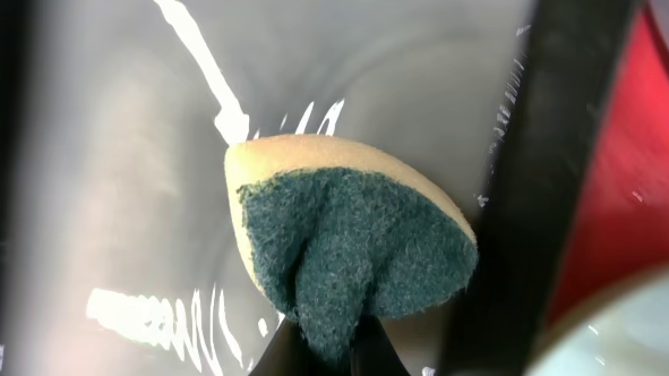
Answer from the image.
From this vantage point, how far off is pixel (88, 170)?
Answer: 13.6cm
What's the depth of pixel (180, 355) in this frame?
Answer: 14.2cm
From the camera, how far is pixel (628, 8)?
Answer: 11.2cm
How far back is pixel (229, 110) relative to pixel (348, 233), as seen by the camera?
Answer: 5.2cm
Depth to pixel (523, 221), please.
Answer: 12.3cm
